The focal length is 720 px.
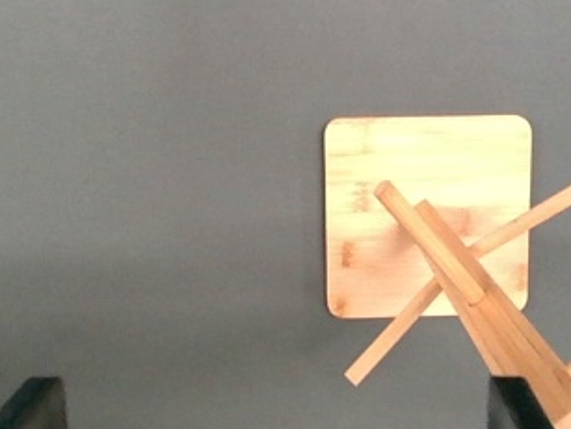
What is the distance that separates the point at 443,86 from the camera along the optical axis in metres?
0.553

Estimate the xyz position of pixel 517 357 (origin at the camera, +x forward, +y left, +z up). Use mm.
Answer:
(287, -92, -56)

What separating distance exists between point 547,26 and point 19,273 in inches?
18.18

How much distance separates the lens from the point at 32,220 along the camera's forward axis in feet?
1.904

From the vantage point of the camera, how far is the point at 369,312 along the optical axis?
582 millimetres

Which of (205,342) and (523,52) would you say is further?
(205,342)

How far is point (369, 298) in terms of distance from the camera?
0.579m

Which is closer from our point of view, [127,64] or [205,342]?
[127,64]

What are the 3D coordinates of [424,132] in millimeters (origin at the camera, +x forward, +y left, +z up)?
(551, -108, 64)

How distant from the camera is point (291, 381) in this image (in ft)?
1.984

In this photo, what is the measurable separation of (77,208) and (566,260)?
0.395 meters

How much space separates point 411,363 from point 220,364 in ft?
0.514

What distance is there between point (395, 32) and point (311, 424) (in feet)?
1.073

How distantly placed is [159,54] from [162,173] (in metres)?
0.093

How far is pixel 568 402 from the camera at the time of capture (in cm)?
24.4

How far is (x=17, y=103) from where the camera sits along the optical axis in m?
0.561

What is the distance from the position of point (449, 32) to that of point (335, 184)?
14.8 cm

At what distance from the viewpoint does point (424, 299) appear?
0.442 m

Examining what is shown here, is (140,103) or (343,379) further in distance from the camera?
(343,379)

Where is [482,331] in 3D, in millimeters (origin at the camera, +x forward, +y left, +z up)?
(324, -88, -52)

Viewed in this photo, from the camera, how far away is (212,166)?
56.9cm
